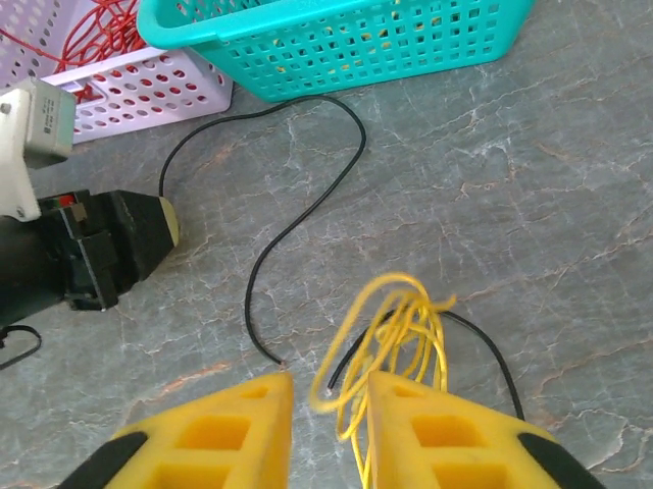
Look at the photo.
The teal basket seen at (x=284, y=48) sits 8.8in from the gripper's fingertips.
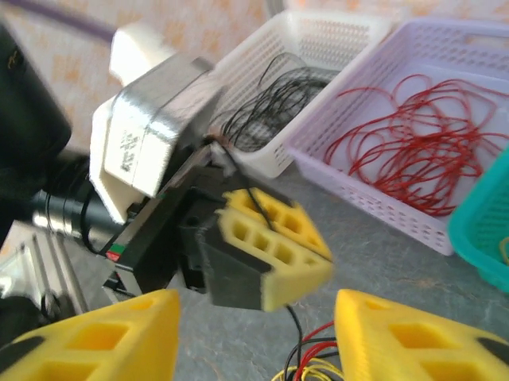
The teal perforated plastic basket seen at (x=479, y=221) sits 11.7in from the gripper's fingertips.
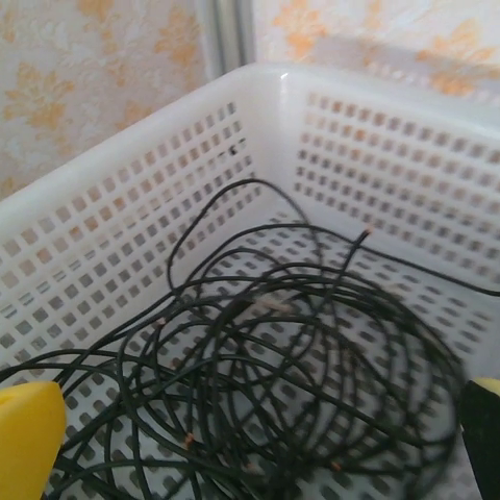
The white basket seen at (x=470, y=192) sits 8.2in from the gripper's fingertips.
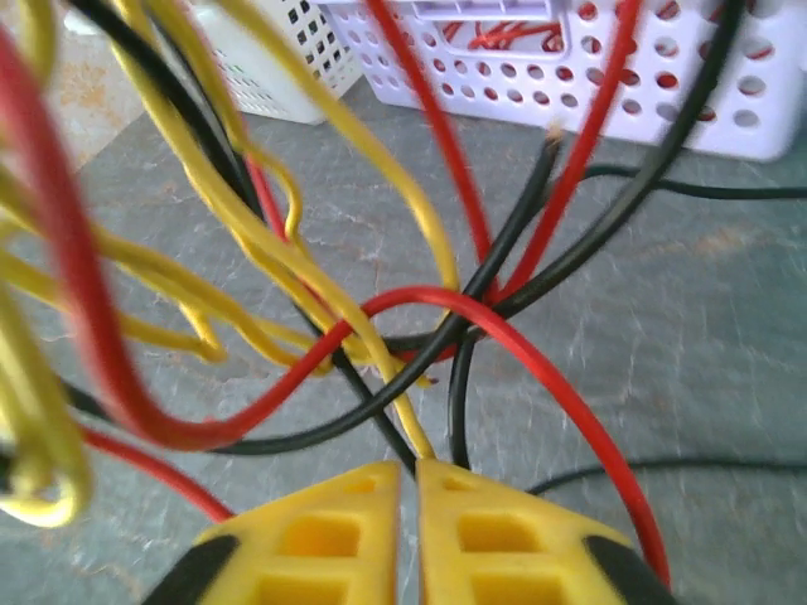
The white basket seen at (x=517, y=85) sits 8.3in from the gripper's fingertips.
